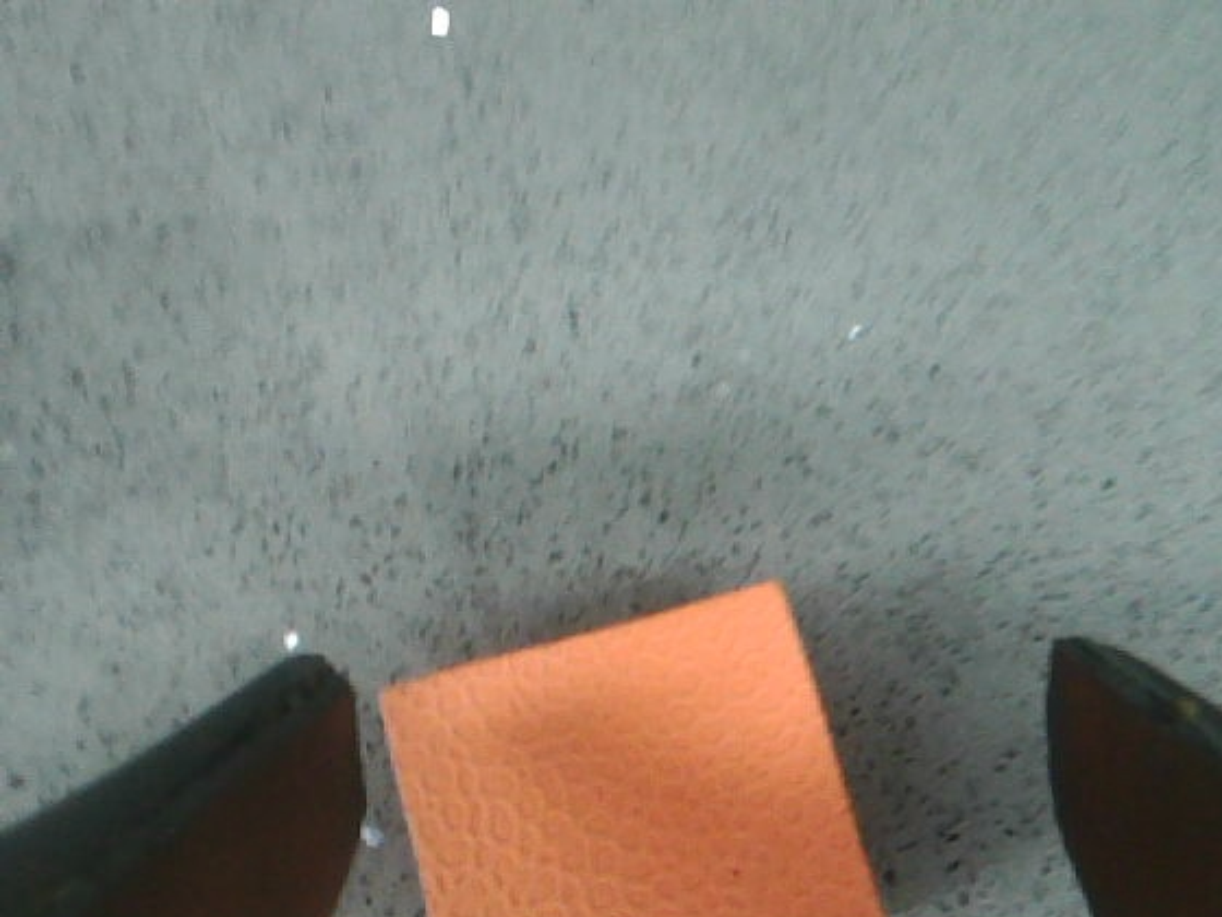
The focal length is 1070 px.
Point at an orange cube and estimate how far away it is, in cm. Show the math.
Pixel: (647, 874)
Endpoints: (428, 906), (846, 795)
Span in the image = √((846 - 428)² + (906 - 795)²) = 432 px
Actual span ≈ 5.7 cm
Depth = focal length · actual span / span in the image = 1070 · 5.7 / 432 = 14.1 cm
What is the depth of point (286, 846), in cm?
9.1
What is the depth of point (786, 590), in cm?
22.2
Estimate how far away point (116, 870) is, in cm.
6.9
